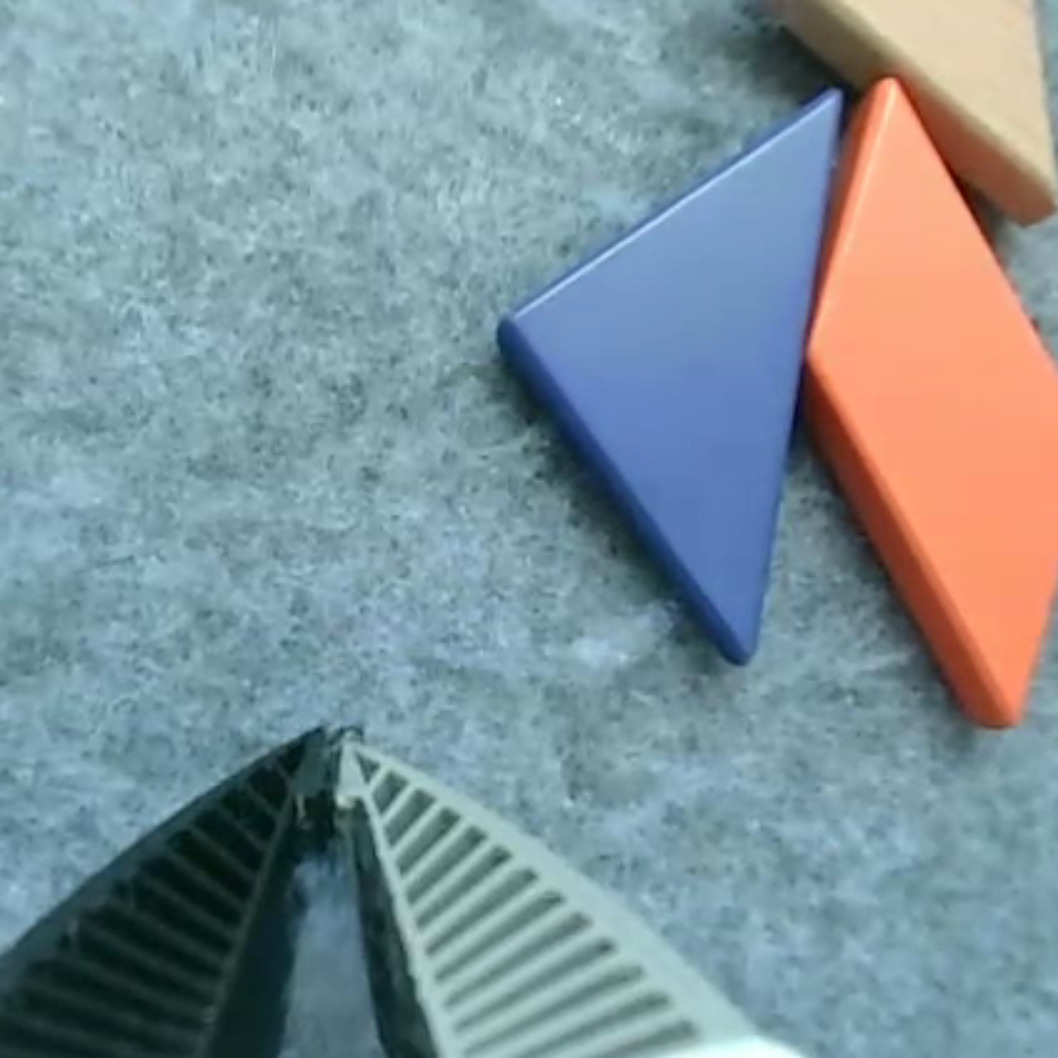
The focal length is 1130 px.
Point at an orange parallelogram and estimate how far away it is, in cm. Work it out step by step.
Position in the image: (939, 418)
Edge pixels: (830, 467), (1043, 351)
Size in pixels = √((1043 - 830)² + (467 - 351)²) = 243 px
True size ≈ 2.7 cm
Depth = focal length × true size / size in pixels = 1130 × 2.7 / 243 = 12.6 cm
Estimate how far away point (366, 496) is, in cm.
13.2
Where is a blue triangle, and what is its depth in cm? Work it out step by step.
Position in the image: (699, 408)
Edge pixels: (501, 329), (805, 379)
Size in pixels = √((805 - 501)² + (379 - 329)²) = 308 px
True size ≈ 3.4 cm
Depth = focal length × true size / size in pixels = 1130 × 3.4 / 308 = 12.5 cm
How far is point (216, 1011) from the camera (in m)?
0.09
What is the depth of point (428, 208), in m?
0.13
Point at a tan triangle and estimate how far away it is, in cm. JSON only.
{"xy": [939, 68], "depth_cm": 12.7}
